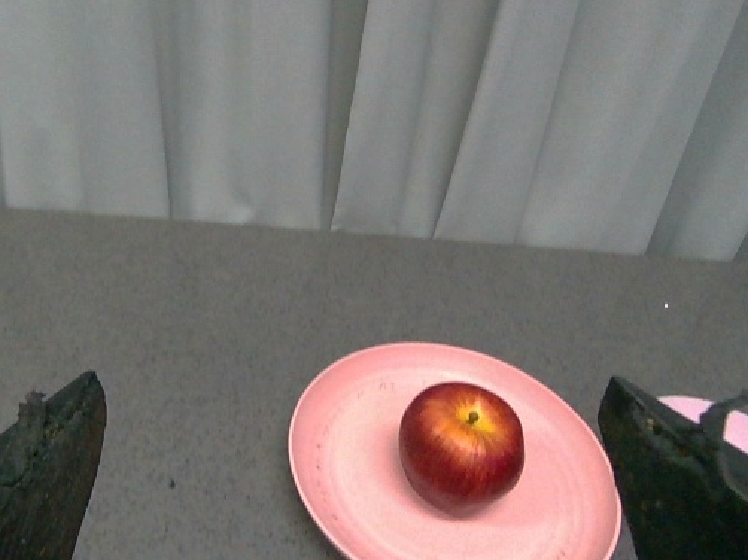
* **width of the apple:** 0.080 m
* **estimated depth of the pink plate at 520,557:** 0.374 m
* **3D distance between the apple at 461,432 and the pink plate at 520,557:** 0.091 m
